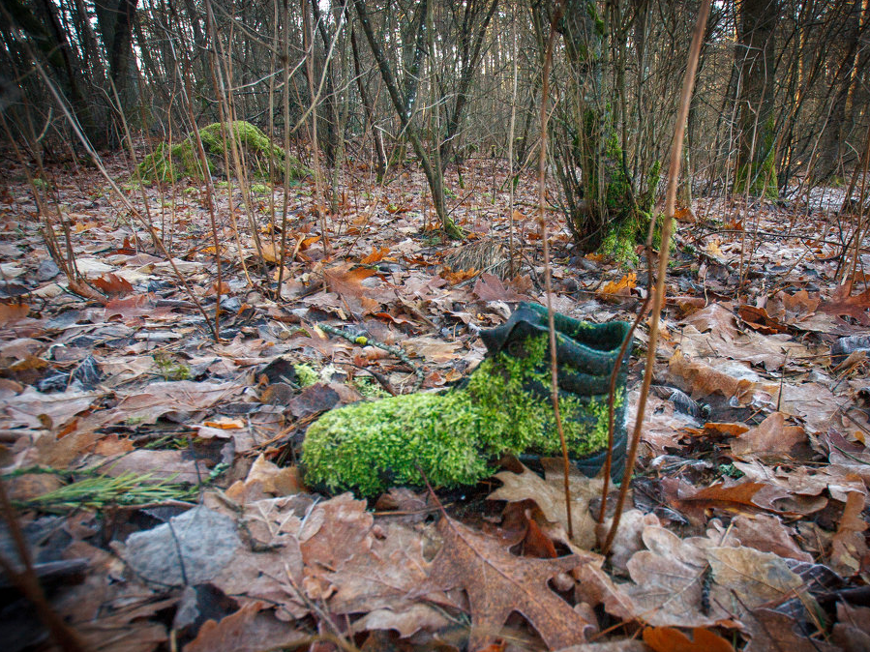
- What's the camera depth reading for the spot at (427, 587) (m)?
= 0.380
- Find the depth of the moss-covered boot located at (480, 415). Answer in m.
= 0.471
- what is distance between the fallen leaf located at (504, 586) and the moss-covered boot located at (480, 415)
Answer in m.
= 0.146
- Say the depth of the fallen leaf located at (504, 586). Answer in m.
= 0.374
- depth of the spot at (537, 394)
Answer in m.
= 0.456
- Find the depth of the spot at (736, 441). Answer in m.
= 0.547
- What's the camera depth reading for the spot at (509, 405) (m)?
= 0.466
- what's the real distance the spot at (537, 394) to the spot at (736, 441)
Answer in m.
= 0.240
